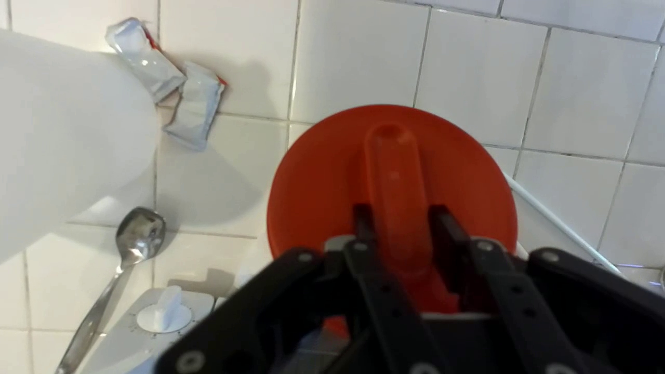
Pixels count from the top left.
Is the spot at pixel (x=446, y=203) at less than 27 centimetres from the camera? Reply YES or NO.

YES

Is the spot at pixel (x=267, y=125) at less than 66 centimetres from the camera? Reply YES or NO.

YES

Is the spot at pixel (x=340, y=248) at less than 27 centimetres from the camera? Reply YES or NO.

YES

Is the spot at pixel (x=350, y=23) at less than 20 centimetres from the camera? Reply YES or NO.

NO

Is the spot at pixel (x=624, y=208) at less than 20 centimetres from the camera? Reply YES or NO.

NO

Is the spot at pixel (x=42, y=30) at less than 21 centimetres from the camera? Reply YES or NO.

NO

